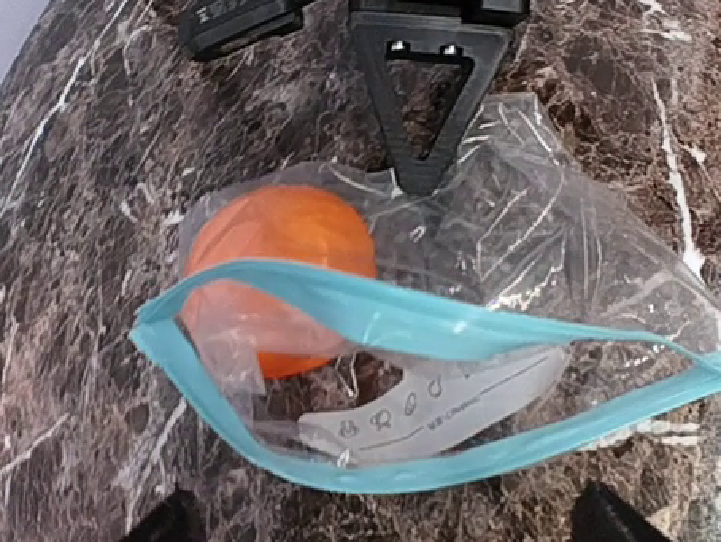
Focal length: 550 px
What's the spatial distance between the point at [59, 110] and the point at [369, 445]?
A. 37 cm
B. 9 cm
C. 75 cm
D. 18 cm

A

What's the spatial distance between the point at [100, 509] and the point at [89, 345]?
A. 4 cm
B. 14 cm
C. 6 cm
D. 9 cm

D

What's the spatial distance between the point at [351, 507] and the point at [704, 259]?
A. 9 cm
B. 2 cm
C. 18 cm
D. 4 cm

C

At what distance from the camera does the point at [59, 110] appear?
A. 26 cm
B. 40 cm

B

The point at [100, 509] or the point at [704, 259]: which one is farther away from the camera?
A. the point at [704, 259]
B. the point at [100, 509]

B

What is the distance between the camera and the point at [89, 345]?
A. 29 cm
B. 57 cm

A

How far into the scene is the point at [369, 445], counting from the camera?
A. 12 cm
B. 22 cm

B

